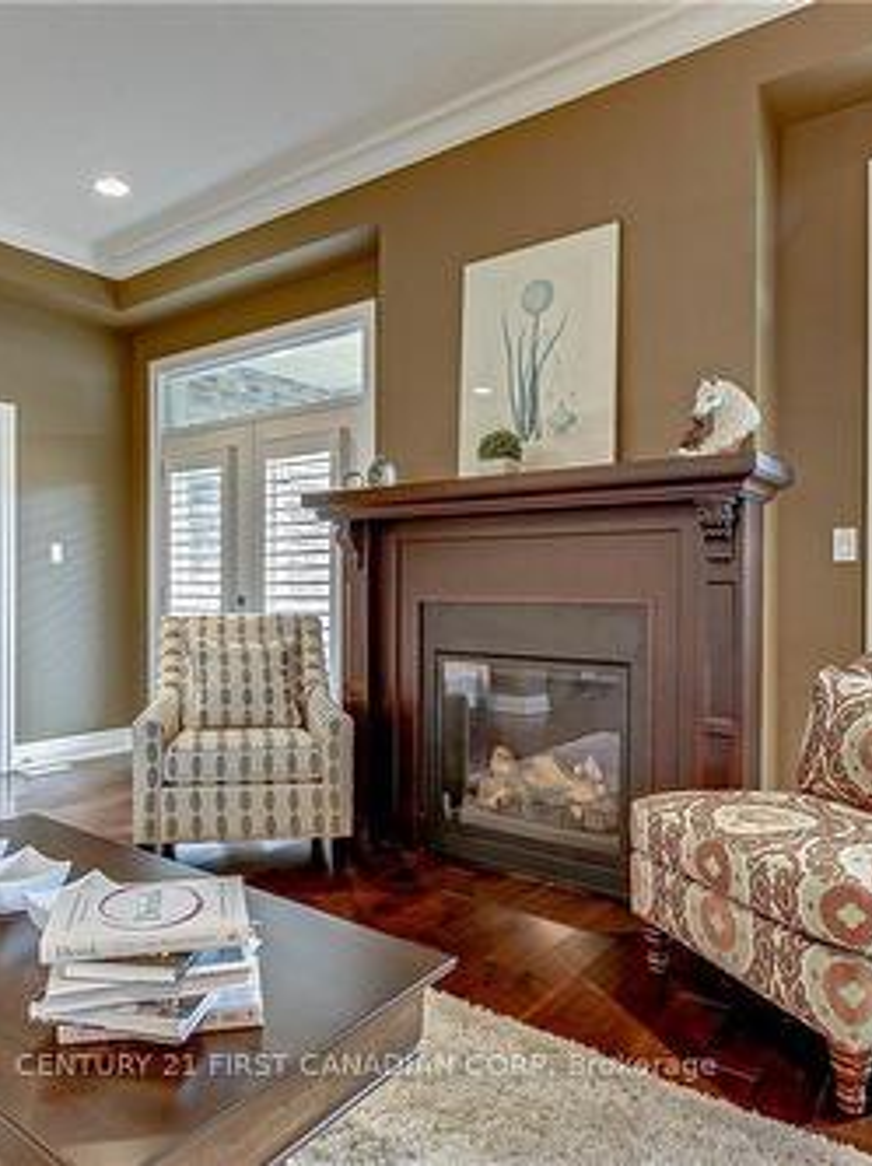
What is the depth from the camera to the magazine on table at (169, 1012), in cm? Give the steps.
Edges: (57, 1040), (263, 1000)
Actual size parallel to the image plane ≈ 27.3 cm
Size in the image = √((263 − 57)² + (1040 − 1000)²) = 210 px
Focal length ≈ 820 px
Distance from the camera = focal length × actual size / size in the image = 820 × 27.3 / 210 = 106.6 cm
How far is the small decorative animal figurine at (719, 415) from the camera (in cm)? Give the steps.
Edges: (688, 415), (763, 415)
Actual size parallel to the image plane ≈ 22.8 cm
Size in the image = 763 − 688 = 75 px
Distance from the camera = focal length × actual size / size in the image = 820 × 22.8 / 75 = 249.3 cm
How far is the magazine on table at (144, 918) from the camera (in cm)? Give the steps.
Edges: (43, 926), (249, 908)
Actual size parallel to the image plane ≈ 29.1 cm
Size in the image = √((249 − 43)² + (926 − 908)²) = 207 px
Distance from the camera = focal length × actual size / size in the image = 820 × 29.1 / 207 = 115.3 cm
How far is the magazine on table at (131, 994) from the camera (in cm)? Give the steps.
Edges: (31, 1003), (259, 986)
Actual size parallel to the image plane ≈ 29.7 cm
Size in the image = √((259 − 31)² + (1003 − 986)²) = 229 px
Distance from the camera = focal length × actual size / size in the image = 820 × 29.7 / 229 = 106.3 cm
